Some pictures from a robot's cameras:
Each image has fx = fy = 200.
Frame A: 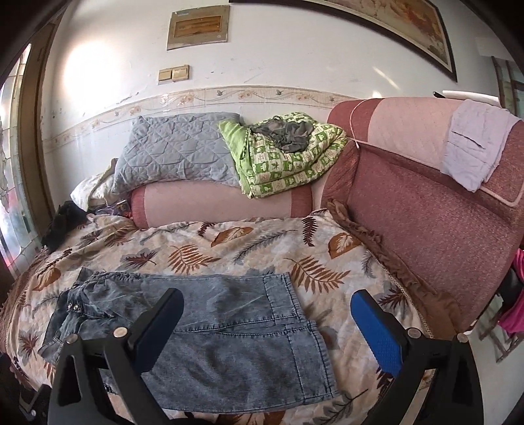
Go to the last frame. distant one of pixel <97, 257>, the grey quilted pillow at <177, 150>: the grey quilted pillow at <177, 150>
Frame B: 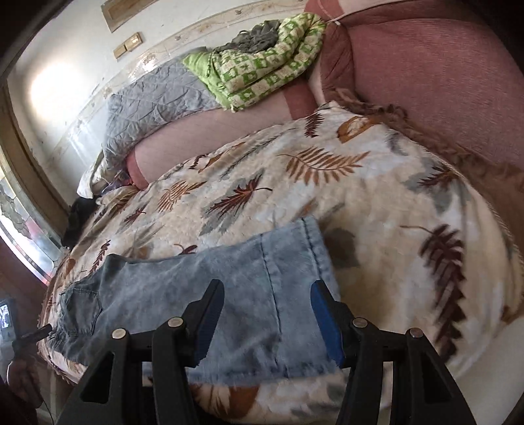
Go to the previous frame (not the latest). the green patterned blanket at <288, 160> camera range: 684 mm
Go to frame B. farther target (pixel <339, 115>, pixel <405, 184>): pixel <339, 115>
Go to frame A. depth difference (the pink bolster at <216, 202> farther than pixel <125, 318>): 454 mm
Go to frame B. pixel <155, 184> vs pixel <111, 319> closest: pixel <111, 319>
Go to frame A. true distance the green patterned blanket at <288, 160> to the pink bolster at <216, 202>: 325 mm
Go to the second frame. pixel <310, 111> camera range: 614 mm
